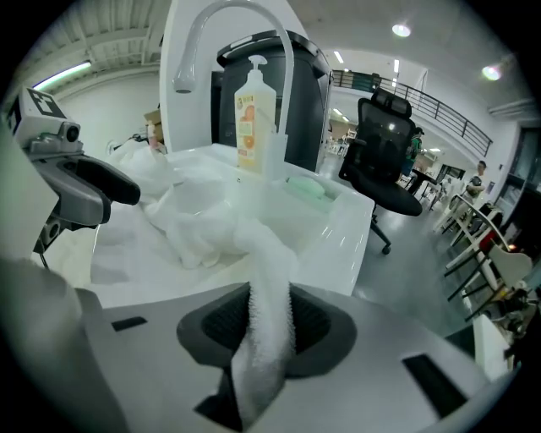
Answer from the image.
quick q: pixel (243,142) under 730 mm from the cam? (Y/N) Y
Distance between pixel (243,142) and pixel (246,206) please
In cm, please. about 18.1 cm
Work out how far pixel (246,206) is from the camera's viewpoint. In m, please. about 0.374 m
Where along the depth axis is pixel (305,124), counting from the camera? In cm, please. about 49.6 cm
